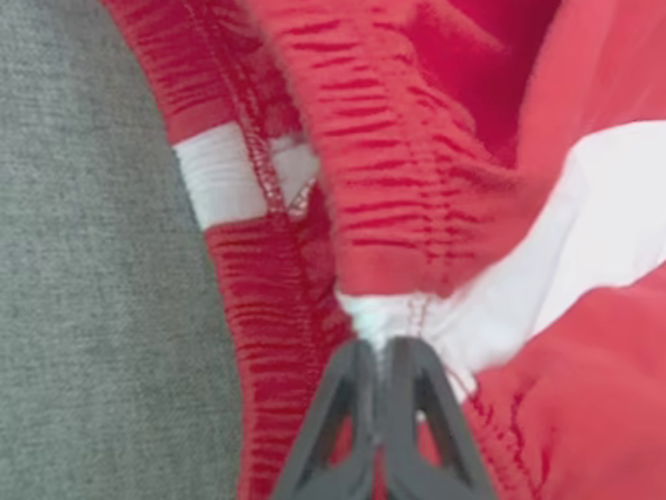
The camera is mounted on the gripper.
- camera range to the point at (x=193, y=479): 5.9 inches
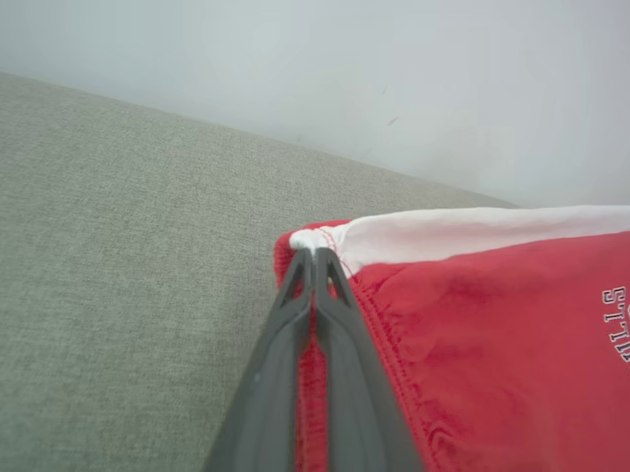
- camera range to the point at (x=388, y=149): 19.8 inches
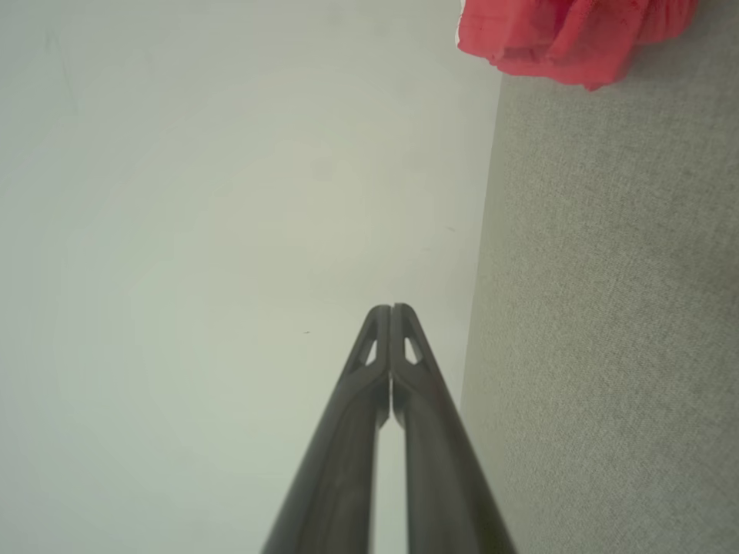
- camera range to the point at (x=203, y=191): 19.4 inches
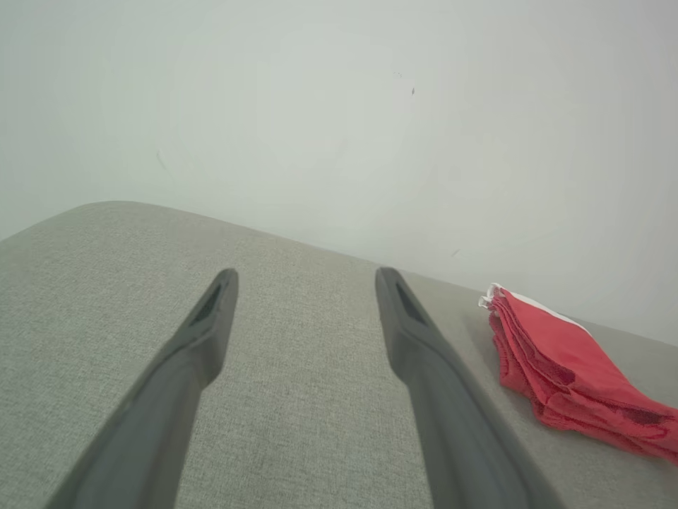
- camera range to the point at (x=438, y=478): 2.6 inches
